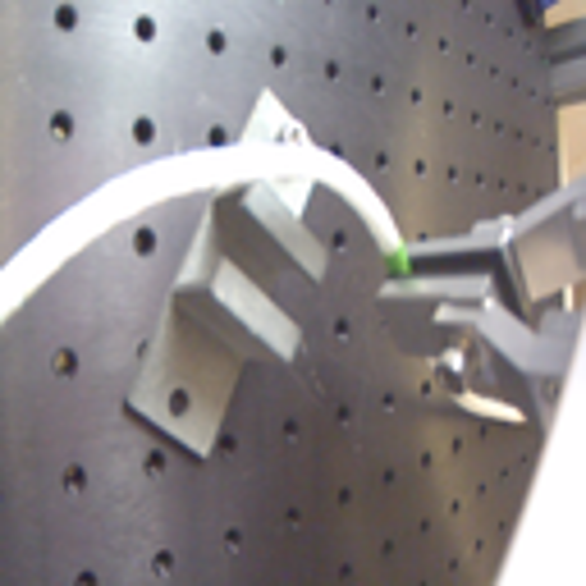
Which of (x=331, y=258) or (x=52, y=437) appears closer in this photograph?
(x=52, y=437)

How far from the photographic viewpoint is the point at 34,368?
0.114 m

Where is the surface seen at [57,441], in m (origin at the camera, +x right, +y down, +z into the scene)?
(-0.065, 0.030, 0.118)

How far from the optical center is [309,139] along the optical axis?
0.170 meters

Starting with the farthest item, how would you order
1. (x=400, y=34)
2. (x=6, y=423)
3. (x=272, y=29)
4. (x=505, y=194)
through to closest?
(x=505, y=194)
(x=400, y=34)
(x=272, y=29)
(x=6, y=423)

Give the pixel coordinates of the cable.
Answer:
(139,208)

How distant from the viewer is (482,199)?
23.9cm

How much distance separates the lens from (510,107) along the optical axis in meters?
0.261

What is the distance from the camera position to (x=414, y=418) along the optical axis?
0.204 m

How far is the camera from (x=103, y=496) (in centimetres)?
12.5

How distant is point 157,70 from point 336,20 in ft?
0.256

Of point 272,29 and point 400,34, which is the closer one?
point 272,29

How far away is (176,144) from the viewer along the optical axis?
0.139 metres

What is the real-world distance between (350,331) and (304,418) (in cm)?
3.1

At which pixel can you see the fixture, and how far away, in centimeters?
[231, 309], 11.9 centimeters

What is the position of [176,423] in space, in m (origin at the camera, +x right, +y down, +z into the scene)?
(-0.035, 0.028, 0.136)

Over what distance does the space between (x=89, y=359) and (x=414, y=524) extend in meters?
0.152

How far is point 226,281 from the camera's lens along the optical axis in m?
0.119

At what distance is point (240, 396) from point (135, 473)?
0.128 ft
